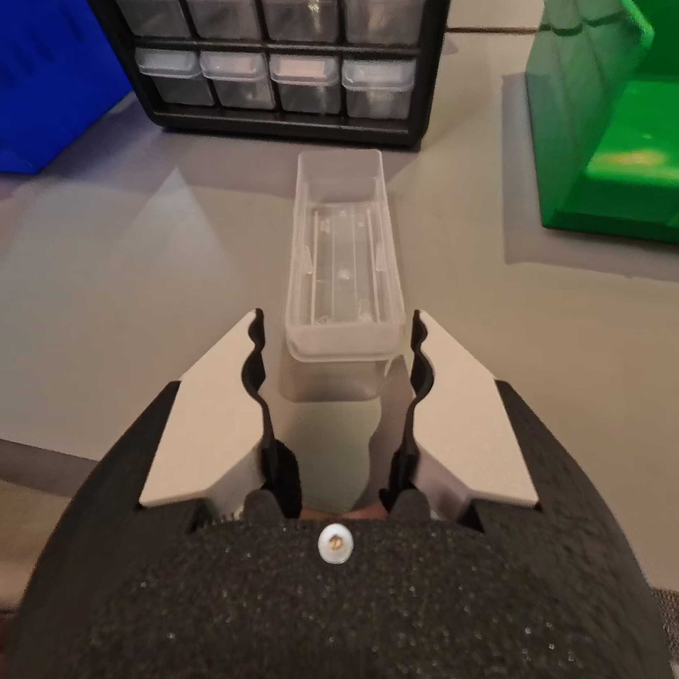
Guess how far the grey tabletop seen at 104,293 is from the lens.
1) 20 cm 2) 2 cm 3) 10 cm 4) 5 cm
1) 20 cm
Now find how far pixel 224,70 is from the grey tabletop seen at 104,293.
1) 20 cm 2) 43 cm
1) 20 cm
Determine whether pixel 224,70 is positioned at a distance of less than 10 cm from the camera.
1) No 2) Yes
1) No
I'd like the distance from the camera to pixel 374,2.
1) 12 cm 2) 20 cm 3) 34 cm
2) 20 cm
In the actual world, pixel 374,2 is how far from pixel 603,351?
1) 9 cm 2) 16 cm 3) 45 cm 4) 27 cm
4) 27 cm
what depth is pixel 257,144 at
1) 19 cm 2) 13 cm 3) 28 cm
3) 28 cm
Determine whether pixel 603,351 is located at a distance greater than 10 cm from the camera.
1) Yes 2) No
1) Yes
